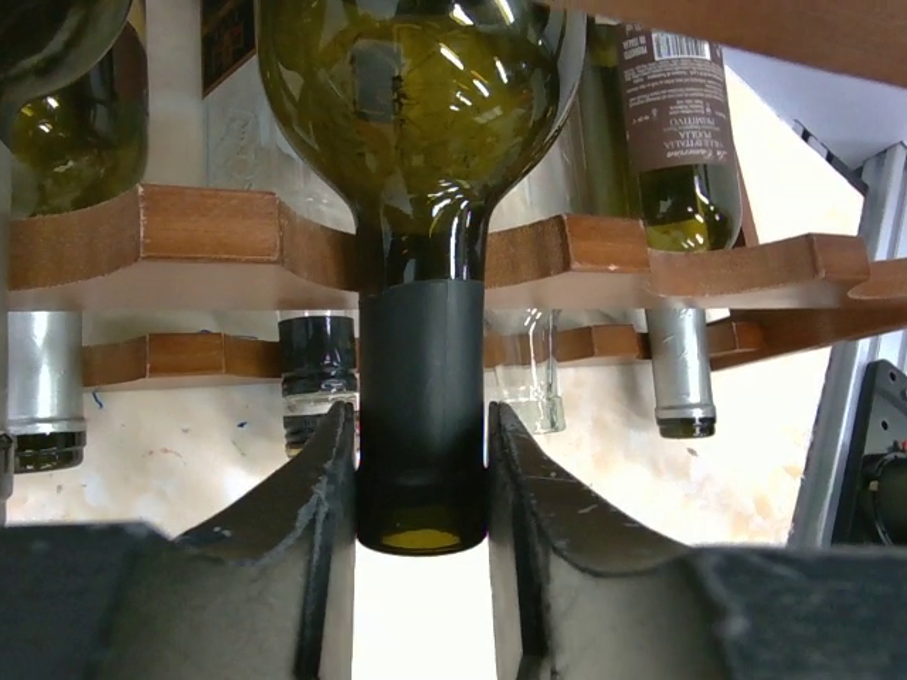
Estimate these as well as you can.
### Would a gripper entering from the left border of the photo reach the wine rack near (172, 248) sooner than one entering from the right border?
1: yes 2: no
1: yes

### To keep the part of the wine rack near (172, 248) in the shot while discarding one half, right or left, which half goes?
1: right 2: left
1: right

